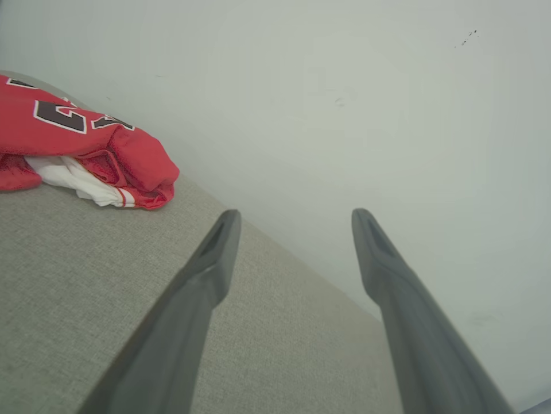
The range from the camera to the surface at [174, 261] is 31.7 cm.
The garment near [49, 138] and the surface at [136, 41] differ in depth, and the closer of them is the garment near [49, 138].
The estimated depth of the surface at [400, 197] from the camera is 63.3 cm.
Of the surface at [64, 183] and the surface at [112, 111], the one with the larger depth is the surface at [112, 111].
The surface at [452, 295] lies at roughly 73.1 cm from the camera.
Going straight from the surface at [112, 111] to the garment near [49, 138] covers 40.8 cm.
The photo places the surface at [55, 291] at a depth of 22.5 cm.
